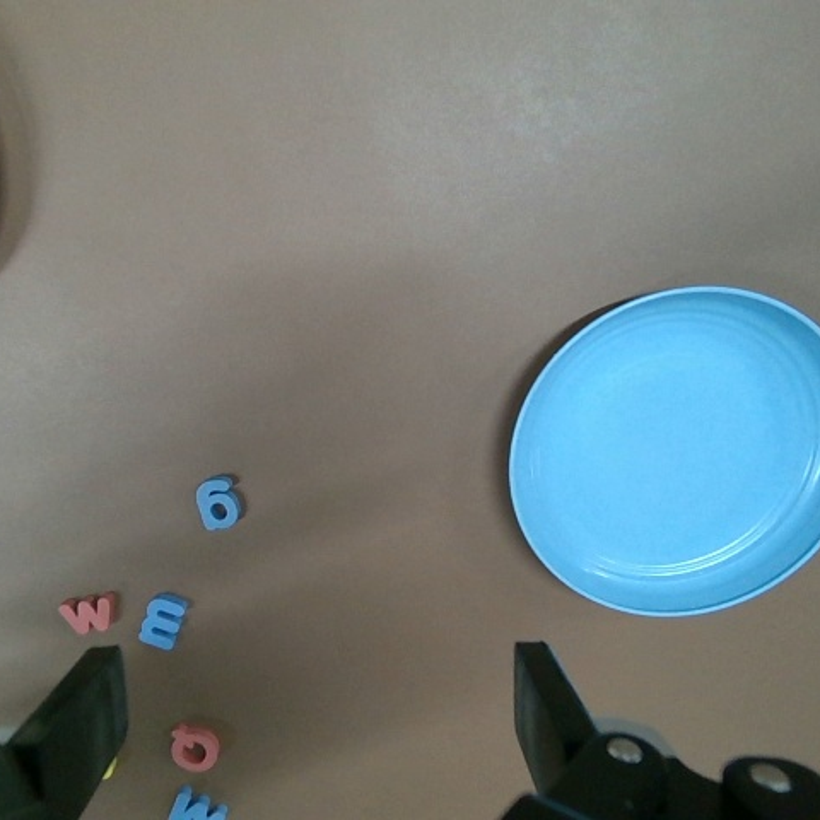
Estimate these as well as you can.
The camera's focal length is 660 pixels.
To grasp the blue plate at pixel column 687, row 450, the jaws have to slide right.
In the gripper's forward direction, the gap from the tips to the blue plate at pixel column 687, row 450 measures 22.8 cm.
